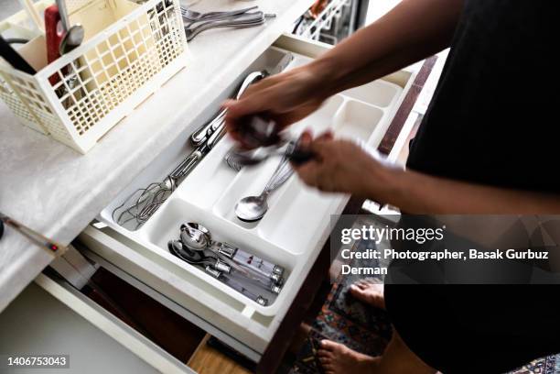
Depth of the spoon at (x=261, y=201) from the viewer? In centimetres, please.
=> It's about 65.1 centimetres away.
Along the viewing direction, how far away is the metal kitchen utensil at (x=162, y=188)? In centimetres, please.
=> I'd estimate 65.9 centimetres.
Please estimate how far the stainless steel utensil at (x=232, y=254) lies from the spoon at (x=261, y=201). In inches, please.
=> I get 3.7 inches.
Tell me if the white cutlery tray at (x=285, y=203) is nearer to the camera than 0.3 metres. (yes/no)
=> no
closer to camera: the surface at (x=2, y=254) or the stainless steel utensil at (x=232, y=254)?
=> The surface at (x=2, y=254) is the nearer one.
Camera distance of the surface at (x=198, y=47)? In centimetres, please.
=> About 65.0 centimetres from the camera.
